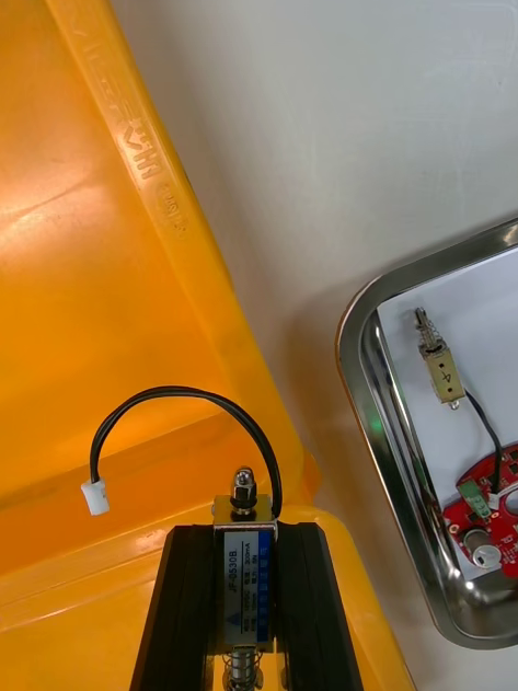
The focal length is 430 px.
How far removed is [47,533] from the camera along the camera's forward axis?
20.8cm

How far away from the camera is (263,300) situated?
8.77 inches

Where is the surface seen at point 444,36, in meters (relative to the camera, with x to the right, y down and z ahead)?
(0.082, -0.137, 0.187)

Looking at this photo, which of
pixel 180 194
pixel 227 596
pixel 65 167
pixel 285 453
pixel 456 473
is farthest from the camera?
pixel 456 473

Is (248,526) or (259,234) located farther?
(259,234)

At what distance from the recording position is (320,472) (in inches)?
10.04

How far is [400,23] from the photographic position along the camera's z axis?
0.185m

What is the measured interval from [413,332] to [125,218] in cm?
15.9

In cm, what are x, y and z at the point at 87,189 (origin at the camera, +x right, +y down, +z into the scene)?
(-8.2, -7.4, 20.0)

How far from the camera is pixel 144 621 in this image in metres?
0.292

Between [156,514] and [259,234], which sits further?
[259,234]

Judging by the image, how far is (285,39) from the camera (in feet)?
0.604

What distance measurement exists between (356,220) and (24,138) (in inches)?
6.33

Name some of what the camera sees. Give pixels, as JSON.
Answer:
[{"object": "looped black cable", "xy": [179, 392]}]

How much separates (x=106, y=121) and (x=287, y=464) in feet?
0.460

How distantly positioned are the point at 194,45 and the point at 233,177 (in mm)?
58

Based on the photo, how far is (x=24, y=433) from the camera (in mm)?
240

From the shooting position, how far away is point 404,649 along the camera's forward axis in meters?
0.314
